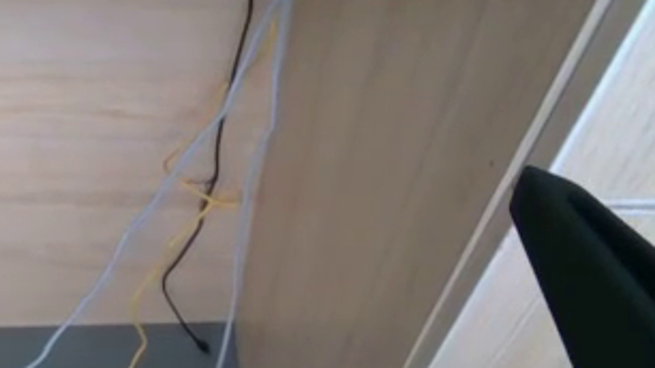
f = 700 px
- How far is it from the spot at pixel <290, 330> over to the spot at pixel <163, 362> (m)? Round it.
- The distance is about 0.41 m.
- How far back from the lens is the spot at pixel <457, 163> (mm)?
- Maybe 428 mm.
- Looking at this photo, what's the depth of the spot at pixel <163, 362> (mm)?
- I'd estimate 1133 mm.
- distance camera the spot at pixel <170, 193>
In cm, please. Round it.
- It's 98 cm away.
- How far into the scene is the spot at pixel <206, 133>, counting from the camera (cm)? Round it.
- Estimated at 91 cm.
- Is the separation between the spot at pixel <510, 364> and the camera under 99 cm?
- yes
